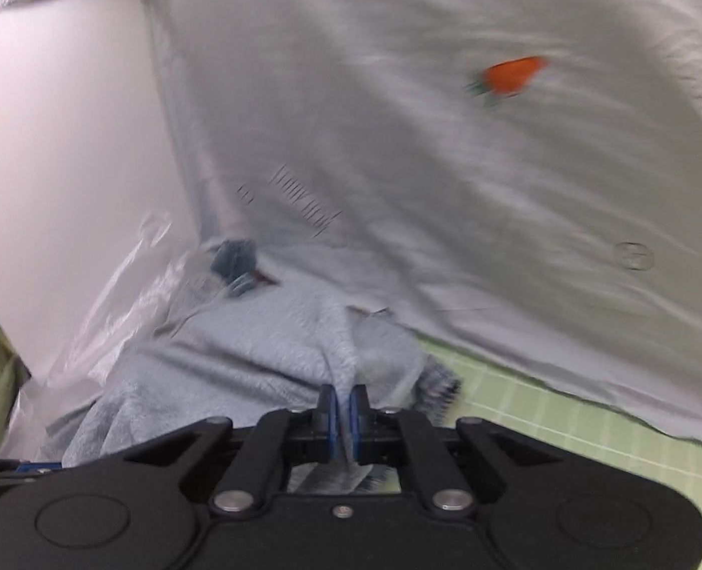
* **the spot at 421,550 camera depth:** 1.7 inches
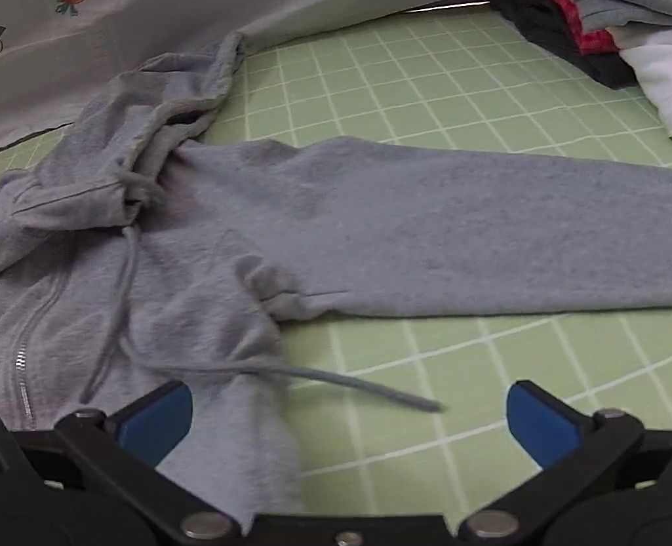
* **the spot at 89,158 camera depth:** 15.6 inches
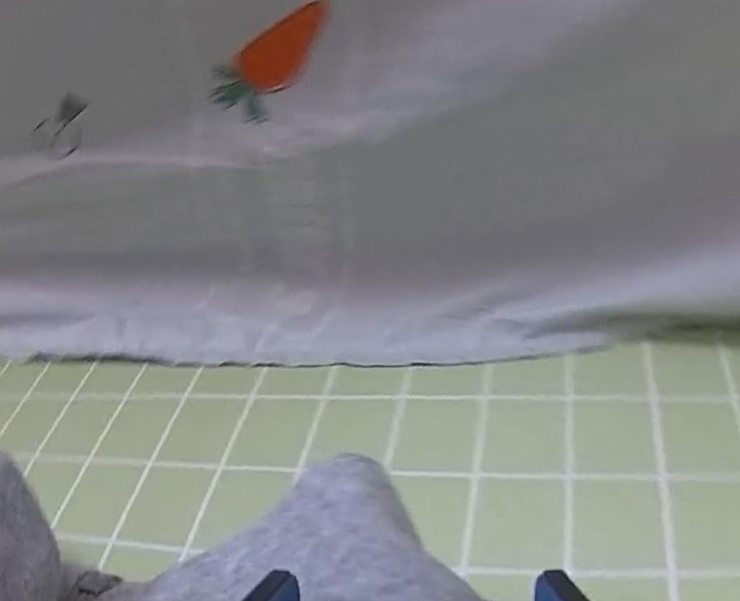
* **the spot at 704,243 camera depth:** 12.2 inches
